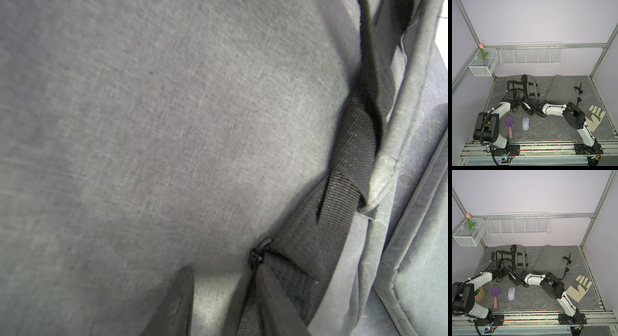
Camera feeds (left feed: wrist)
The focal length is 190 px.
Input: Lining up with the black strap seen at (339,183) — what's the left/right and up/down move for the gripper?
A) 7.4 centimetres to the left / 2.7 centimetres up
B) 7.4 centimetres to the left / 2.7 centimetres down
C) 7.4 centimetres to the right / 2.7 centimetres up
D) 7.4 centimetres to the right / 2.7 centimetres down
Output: C
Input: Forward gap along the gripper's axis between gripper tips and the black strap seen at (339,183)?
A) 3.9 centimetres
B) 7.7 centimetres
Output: A
